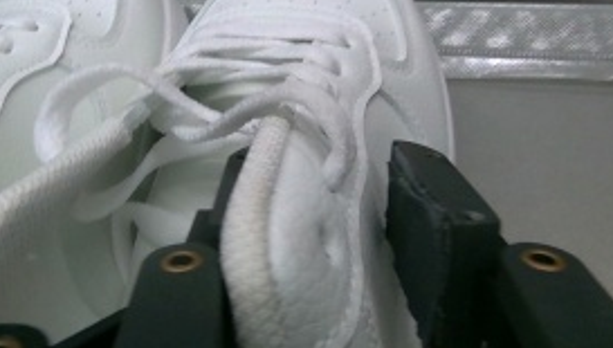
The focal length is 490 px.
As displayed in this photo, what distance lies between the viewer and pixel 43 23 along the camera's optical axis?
0.509 feet

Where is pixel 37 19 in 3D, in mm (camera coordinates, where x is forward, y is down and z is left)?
(156, -51, 89)

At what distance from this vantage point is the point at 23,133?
0.113 metres

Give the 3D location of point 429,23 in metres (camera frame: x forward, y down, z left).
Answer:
(0.219, -0.068, -0.056)

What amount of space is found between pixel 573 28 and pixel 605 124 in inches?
1.83

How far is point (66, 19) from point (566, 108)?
0.186 meters

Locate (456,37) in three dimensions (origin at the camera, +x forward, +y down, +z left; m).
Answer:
(0.213, -0.060, -0.066)

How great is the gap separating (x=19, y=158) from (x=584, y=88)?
0.197 metres

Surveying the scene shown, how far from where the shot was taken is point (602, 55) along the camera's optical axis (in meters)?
0.197

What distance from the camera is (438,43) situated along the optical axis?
214 mm

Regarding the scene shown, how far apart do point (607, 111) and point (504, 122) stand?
0.038m

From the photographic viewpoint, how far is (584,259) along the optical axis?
16.3cm

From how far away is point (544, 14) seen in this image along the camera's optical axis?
8.19 inches

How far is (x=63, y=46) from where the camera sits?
0.153m

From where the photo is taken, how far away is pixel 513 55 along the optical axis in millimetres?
204

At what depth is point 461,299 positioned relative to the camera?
2.95 inches
